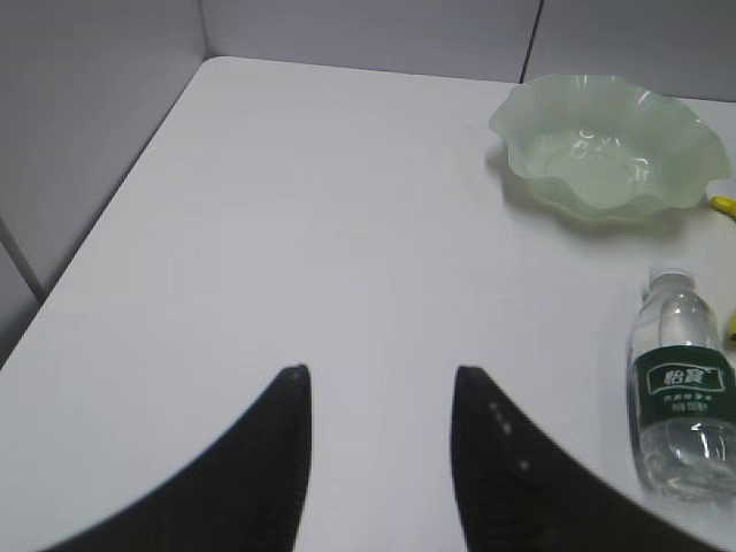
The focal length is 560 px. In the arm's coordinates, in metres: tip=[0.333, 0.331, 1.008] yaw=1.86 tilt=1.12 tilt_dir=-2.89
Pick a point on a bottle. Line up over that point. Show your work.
Bottle: pixel (680, 397)
Where the gripper would land: below the picture
Gap right in the picture ≈ 0.203 m
Gap up in the picture ≈ 0.116 m
Picture right, in the arm's axes = (cos(yaw), sin(yaw)) = (cos(1.86), sin(1.86)) = (-0.285, 0.958)
Picture up, in the arm's axes = (-sin(yaw), cos(yaw)) = (-0.958, -0.285)
Move = gap right × picture right + gap up × picture up = 0.203 × (-0.285, 0.958) + 0.116 × (-0.958, -0.285) = (-0.169, 0.161) m
Goal = tip + move = (0.333, 0.331) + (-0.169, 0.161) = (0.164, 0.492) m
Distance to move = √((-0.169)² + 0.161²) = 0.233 m
Lined up already (within 0.02 m)? 0.233 ≥ 0.02, so no
